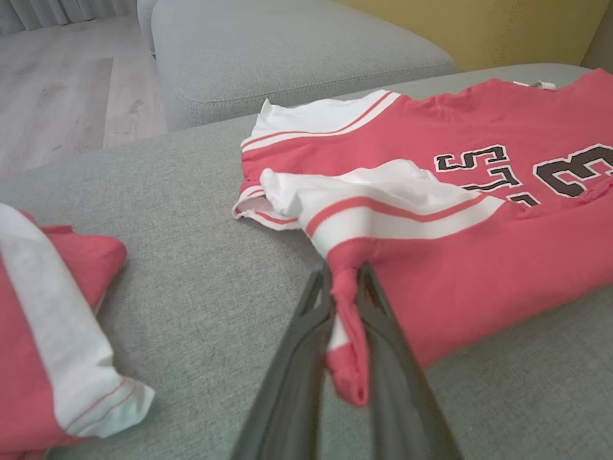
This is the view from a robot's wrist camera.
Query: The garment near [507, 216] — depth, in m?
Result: 0.158
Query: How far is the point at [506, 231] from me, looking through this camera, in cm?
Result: 14.4
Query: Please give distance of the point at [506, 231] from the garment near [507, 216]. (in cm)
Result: 1.9
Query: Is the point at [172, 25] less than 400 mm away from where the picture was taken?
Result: No.
